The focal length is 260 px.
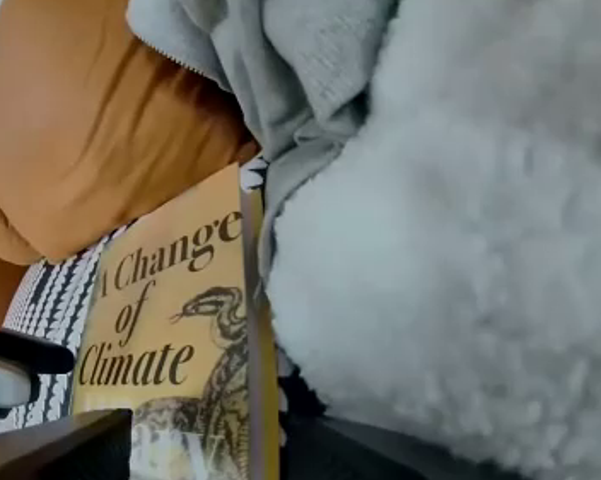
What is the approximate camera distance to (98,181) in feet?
0.74

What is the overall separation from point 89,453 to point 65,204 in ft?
1.13

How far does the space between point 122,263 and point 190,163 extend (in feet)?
0.41

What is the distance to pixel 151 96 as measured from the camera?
19.0 centimetres

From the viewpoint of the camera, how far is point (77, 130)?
0.19 metres

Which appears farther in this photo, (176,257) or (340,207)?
(176,257)

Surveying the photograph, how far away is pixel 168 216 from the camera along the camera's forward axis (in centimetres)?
13.7

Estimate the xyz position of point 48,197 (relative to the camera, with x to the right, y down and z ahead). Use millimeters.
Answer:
(-328, -78, 245)

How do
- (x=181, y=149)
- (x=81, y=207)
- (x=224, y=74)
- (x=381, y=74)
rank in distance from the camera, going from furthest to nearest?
(x=81, y=207) → (x=181, y=149) → (x=224, y=74) → (x=381, y=74)

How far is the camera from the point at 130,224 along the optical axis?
282mm

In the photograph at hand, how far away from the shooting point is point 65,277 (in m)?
0.32

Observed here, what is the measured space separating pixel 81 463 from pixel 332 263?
0.09 metres

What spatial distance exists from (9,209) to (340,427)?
581 millimetres

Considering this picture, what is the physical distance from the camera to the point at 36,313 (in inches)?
12.47

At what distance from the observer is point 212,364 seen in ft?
0.34

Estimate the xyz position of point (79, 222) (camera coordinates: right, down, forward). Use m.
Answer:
(-0.296, -0.038, 0.273)

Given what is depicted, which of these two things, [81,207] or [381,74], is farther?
[81,207]
